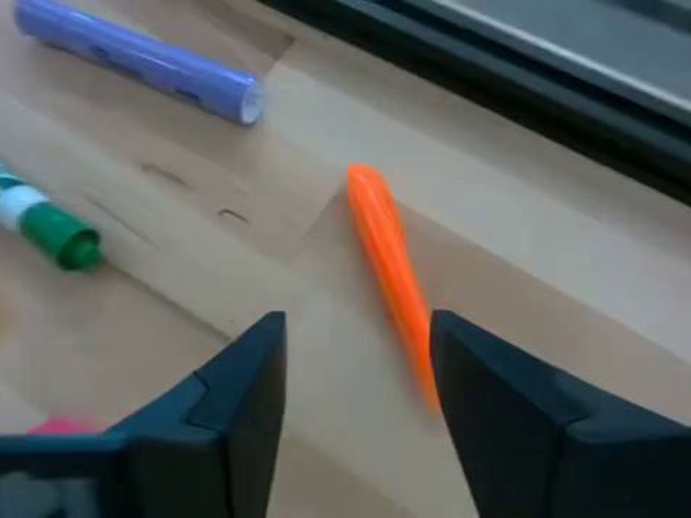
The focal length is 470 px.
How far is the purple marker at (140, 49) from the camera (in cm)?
18.6
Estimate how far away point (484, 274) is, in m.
0.17
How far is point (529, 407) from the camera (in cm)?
6.7
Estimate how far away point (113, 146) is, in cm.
19.4
